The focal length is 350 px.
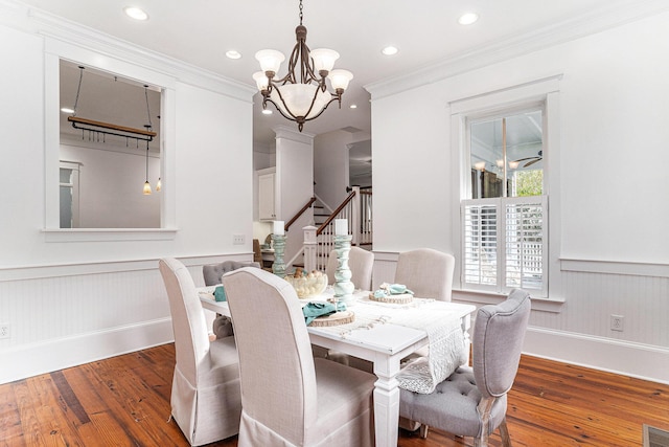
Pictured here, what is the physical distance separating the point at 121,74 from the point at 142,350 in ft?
8.78

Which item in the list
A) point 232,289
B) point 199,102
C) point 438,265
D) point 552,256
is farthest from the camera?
point 199,102

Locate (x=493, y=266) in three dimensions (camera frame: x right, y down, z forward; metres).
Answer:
(1.55, 0.42, 3.46)

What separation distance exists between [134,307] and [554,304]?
3931 millimetres

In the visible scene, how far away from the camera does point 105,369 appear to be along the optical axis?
9.85ft

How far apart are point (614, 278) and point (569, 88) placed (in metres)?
1.64

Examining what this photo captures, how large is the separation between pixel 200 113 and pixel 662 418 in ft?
15.3

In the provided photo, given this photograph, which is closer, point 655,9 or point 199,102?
point 655,9

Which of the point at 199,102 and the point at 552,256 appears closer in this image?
the point at 552,256

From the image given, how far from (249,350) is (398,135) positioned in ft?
10.7

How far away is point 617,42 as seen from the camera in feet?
9.36

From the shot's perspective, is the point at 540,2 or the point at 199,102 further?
the point at 199,102

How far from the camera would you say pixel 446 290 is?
258 cm

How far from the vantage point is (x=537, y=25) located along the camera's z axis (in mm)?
3066

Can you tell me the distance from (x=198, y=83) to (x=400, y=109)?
2.32m

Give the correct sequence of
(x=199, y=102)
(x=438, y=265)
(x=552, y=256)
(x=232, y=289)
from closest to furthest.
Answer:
(x=232, y=289) → (x=438, y=265) → (x=552, y=256) → (x=199, y=102)

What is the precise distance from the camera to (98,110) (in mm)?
5301

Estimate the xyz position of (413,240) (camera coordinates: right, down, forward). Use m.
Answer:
(0.89, 0.19, 4.02)

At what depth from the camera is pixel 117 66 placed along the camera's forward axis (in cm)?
340

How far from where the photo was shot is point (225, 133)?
4242 millimetres

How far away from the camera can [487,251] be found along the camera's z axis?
3500 millimetres

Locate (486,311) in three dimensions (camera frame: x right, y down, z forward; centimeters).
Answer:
(58, 34, 136)

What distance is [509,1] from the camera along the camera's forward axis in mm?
2719
